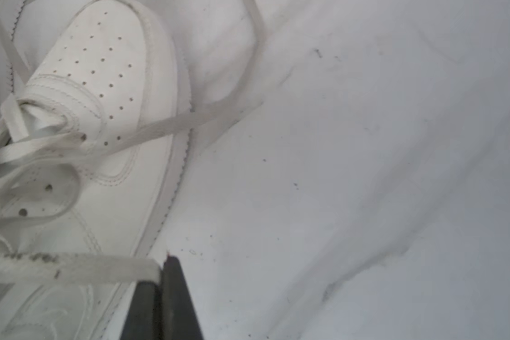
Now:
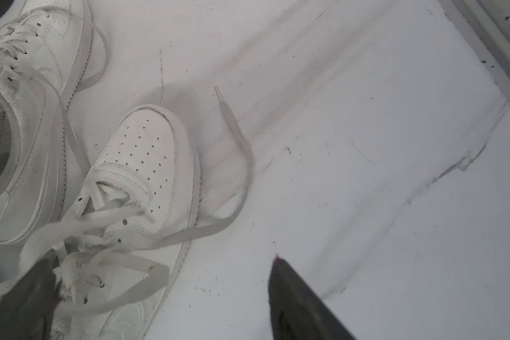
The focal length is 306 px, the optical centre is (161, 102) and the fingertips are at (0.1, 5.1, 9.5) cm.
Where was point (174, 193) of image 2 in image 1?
[144, 118]
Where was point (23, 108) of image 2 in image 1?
out of view
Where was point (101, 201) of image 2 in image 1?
[23, 128]
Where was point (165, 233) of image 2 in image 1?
[129, 176]
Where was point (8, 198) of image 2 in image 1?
out of view
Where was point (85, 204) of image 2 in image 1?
out of view
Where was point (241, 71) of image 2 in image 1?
out of view
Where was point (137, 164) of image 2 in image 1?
[85, 75]
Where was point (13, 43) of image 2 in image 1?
out of view
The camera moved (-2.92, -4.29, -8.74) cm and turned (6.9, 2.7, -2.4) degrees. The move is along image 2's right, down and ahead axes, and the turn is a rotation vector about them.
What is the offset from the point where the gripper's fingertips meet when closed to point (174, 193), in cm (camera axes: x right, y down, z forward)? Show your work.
Match in image 1: (144, 118)
Lens distortion: small
Without the rotation = (144, 118) rotated by (-6.9, -2.7, 2.4) degrees = (128, 154)
Disparity in x = 128 − 174 = -46 px
Pixels from centre = 128 − 161 = -33 px
Depth = (focal length × move right − pixels from centre × move ahead) ÷ disparity = (306 × (-2.92) − (-33) × (-8.74)) ÷ (-46) = (-893.52 − 288.42) ÷ (-46) = -1181.94 ÷ (-46) = 25.7 cm
Right of the camera ≈ 1.1 cm
Down from the camera ≈ 7.1 cm
Offset = (right, down, depth) − fingertips = (1.1, 7.1, 25.7) − (0.1, 5.1, 9.5) = (1.0, 2.0, 16.2) cm
Would closing now pinch that exact spot? no
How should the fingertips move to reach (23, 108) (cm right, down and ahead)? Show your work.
Match in image 1: out of view, so can't triangulate
Estimated depth ≈ 25.9 cm
Right of the camera = (x − centre x) × depth ÷ focal length = (23 − 161) × 25.9 ÷ 306 = -11.7 cm
Down from the camera = (y − centre y) × depth ÷ focal length = (108 − 102) × 25.9 ÷ 306 = 0.5 cm
Offset = (right, down, depth) − fingertips = (-11.7, 0.5, 25.9) − (0.1, 5.1, 9.5) = (-11.8, -4.6, 16.4) cm
Would closing now pinch that exact spot? no
